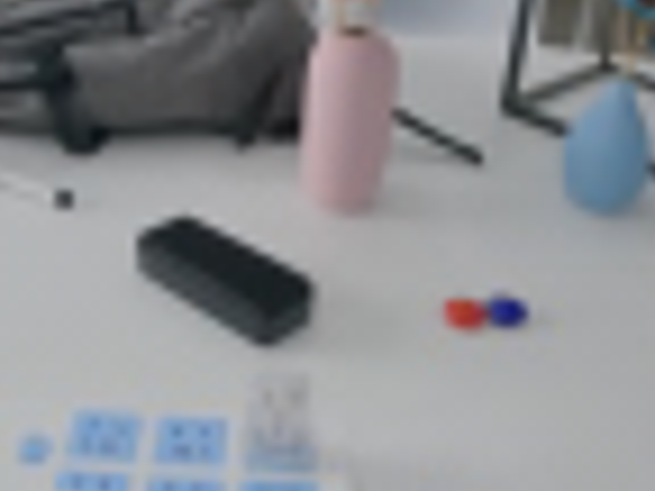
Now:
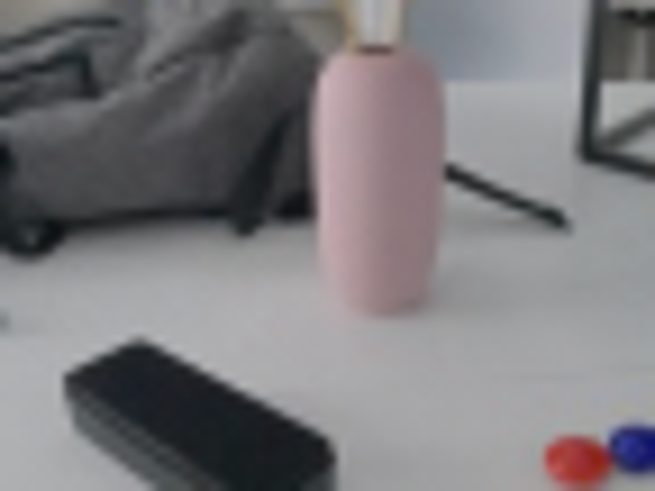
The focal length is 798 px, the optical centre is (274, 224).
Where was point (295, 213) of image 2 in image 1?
[282, 135]
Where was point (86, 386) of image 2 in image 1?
[155, 242]
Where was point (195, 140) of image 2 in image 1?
[213, 77]
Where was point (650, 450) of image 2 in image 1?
[513, 313]
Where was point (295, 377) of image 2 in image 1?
[283, 249]
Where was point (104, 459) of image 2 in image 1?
[161, 292]
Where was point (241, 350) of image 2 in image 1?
[246, 229]
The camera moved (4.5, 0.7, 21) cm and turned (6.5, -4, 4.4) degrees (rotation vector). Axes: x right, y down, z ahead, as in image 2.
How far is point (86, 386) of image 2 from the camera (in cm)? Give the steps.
Match in image 1: (155, 242)
Lens distortion: small
Corrected for the turn = (155, 242) rotated by (-6.5, 4, -4.4) degrees = (216, 340)
Shift in x = 216 − 86 = 130 px
Pixels from centre = 216 − 274 = -58 px
Depth = (focal length × move right − pixels from centre × move ahead) ÷ shift = (798 × 4.5 − (-58) × 21) ÷ 130 = (3591 − (-1218)) ÷ 130 = 4809 ÷ 130 = 37.0 cm
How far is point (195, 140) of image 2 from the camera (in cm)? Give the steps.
Match in image 1: (213, 77)
Lens distortion: small
Corrected for the turn = (213, 77) rotated by (-6.5, 4, -4.4) degrees = (262, 172)
Shift in x = 262 − 195 = 67 px
Pixels from centre = 262 − 274 = -12 px
Depth = (focal length × move right − pixels from centre × move ahead) ÷ shift = (798 × 4.5 − (-12) × 21) ÷ 67 = (3591 − (-252)) ÷ 67 = 3843 ÷ 67 = 57.4 cm
